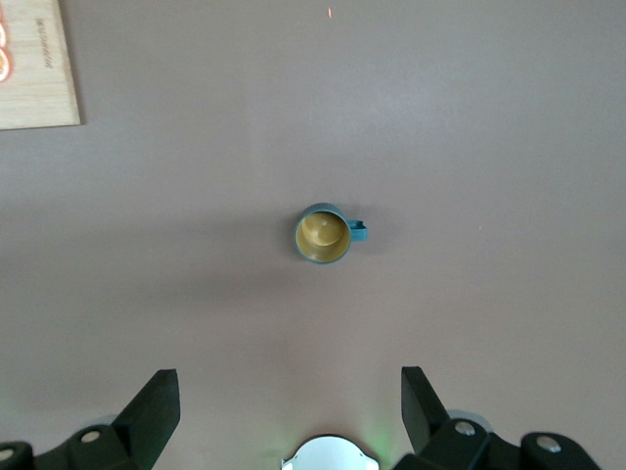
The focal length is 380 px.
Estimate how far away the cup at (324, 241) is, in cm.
61.8
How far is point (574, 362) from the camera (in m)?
0.673
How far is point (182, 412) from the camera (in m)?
0.732
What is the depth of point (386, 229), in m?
0.637
